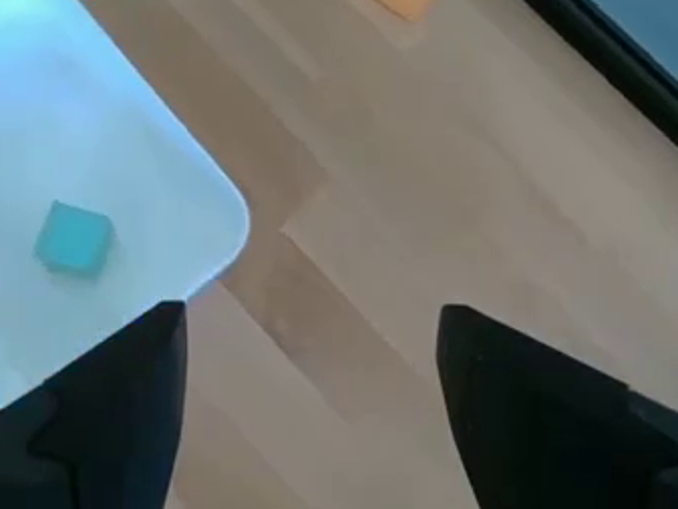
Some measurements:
If the teal block located at column 75, row 238 were dragged vertically to the bottom of the photo, would the bottom-right quarter contain it?
No
Does a leftward nudge carry the teal block located at column 75, row 238 away from the centre or toward the centre of the image?
Away from the centre
